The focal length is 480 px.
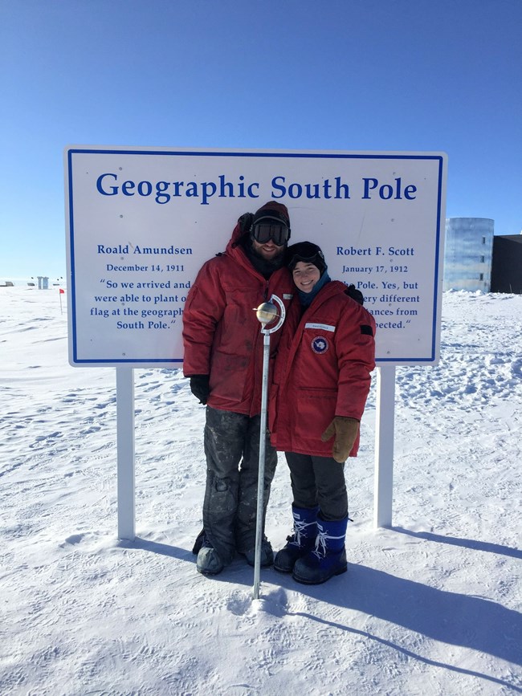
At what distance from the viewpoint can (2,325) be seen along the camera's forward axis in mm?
12766

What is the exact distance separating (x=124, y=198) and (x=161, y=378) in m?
4.51

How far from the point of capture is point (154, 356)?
9.18 feet

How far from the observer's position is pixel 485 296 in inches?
636

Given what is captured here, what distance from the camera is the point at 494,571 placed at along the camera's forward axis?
2498mm

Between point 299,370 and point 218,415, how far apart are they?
1.68 ft

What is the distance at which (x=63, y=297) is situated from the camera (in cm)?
2533

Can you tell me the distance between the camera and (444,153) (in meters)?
2.79

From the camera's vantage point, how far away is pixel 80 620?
2.11 metres

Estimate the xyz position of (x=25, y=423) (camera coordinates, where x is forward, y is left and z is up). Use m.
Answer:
(5.02, 2.46, -0.79)

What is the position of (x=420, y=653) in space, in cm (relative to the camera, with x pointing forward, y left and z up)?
(194, -64, -123)

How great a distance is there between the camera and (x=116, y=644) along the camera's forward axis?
6.45ft

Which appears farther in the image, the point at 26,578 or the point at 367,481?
the point at 367,481

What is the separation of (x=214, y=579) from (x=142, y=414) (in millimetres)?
3222

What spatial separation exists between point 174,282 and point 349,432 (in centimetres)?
134

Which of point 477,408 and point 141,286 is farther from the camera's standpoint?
point 477,408

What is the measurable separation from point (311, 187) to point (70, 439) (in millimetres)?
3298

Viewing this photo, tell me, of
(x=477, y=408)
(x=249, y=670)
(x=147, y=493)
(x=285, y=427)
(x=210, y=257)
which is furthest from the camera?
(x=477, y=408)

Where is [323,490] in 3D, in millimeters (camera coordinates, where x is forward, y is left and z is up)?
(2393, -309, -710)

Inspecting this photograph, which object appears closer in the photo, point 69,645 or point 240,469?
point 69,645

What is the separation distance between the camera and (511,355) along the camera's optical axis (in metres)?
7.60

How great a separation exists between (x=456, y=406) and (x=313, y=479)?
11.9 ft

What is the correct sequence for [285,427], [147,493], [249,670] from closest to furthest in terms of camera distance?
[249,670] → [285,427] → [147,493]
